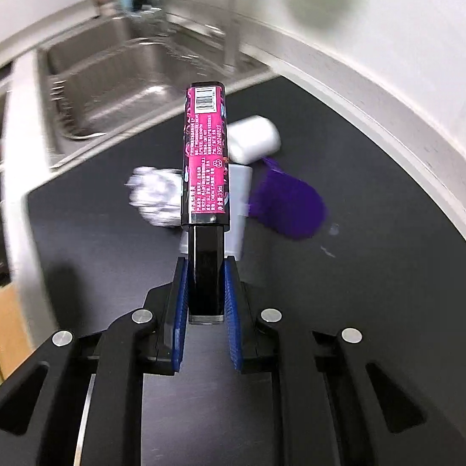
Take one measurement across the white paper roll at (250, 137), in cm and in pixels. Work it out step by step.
True size ≈ 4.8 cm
Opposite edges: (244, 118), (258, 159)
Size in pixels = √((258 − 244)² + (159 − 118)²) = 43 px
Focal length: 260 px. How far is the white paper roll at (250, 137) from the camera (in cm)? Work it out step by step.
Distance = focal length × true size ÷ size in pixels = 260 × 4.8 ÷ 43 = 29.0 cm
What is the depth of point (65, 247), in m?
0.25
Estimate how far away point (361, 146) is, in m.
0.30
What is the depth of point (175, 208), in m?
0.23
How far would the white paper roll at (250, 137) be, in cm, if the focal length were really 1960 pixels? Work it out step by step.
Distance = focal length × true size ÷ size in pixels = 1960 × 4.8 ÷ 43 = 218.8 cm
